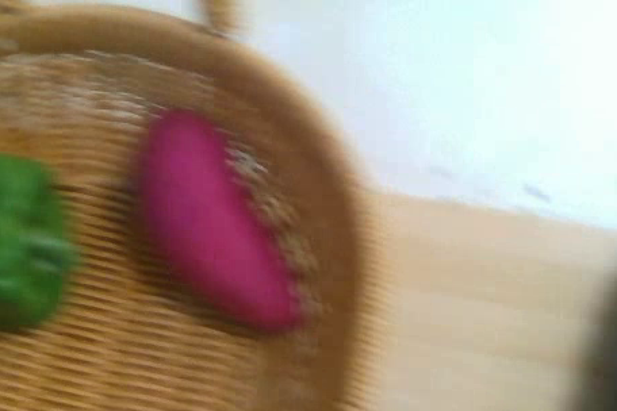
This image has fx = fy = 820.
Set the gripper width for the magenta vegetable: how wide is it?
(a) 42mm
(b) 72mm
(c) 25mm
a

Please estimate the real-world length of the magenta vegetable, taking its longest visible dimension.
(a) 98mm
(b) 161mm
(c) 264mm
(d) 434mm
a

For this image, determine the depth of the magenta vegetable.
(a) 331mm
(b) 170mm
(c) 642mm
a

